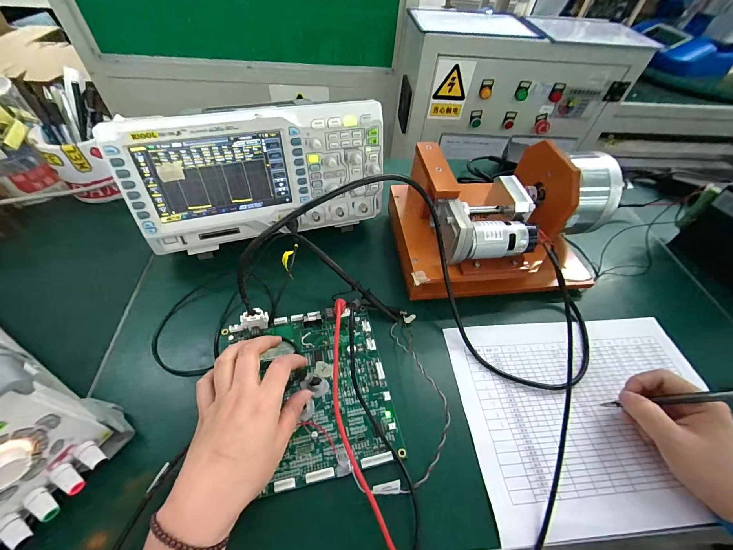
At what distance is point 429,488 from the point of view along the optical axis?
286 millimetres

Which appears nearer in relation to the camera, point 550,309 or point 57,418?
point 57,418

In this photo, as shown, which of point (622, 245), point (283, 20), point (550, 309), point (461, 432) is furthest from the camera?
point (283, 20)

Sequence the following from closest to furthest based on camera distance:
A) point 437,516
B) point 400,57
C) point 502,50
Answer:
point 437,516
point 502,50
point 400,57

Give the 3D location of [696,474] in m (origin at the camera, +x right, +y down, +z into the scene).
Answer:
(0.285, 0.173, 0.270)

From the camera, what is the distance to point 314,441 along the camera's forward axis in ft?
1.009

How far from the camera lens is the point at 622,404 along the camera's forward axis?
1.020ft

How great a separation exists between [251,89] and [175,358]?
1094 mm

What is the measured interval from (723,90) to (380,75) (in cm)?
214.7

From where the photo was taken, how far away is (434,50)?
797 mm

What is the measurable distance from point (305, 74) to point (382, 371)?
1.143 metres

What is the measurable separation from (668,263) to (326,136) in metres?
0.578

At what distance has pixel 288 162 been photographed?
1.256 feet

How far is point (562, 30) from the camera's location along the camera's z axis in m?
1.185

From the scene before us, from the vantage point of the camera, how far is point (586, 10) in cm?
126.1

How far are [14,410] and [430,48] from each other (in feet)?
3.185

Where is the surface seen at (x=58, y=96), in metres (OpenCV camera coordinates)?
(-0.452, -0.262, 0.457)

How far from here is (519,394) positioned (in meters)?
0.354

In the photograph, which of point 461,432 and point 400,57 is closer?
point 461,432

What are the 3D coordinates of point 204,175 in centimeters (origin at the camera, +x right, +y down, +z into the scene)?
(-19.1, -11.7, 36.6)

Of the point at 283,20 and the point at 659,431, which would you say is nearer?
the point at 659,431

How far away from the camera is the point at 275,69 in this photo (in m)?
1.090

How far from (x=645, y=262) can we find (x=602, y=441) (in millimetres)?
334
